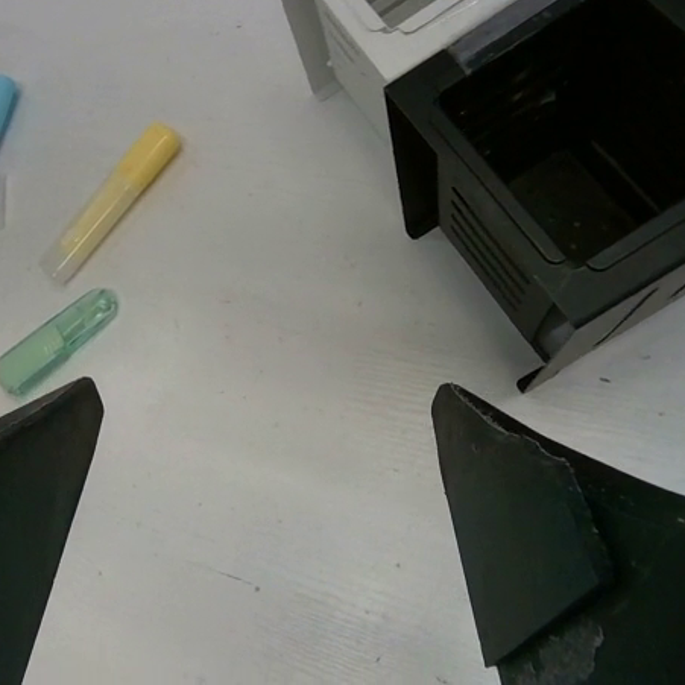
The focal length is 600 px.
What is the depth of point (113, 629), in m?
0.316
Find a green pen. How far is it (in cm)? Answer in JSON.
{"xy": [52, 344], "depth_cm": 35.5}
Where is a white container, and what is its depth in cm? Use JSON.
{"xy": [369, 17], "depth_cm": 21.7}
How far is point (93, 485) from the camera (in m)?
0.339
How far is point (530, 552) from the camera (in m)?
0.092
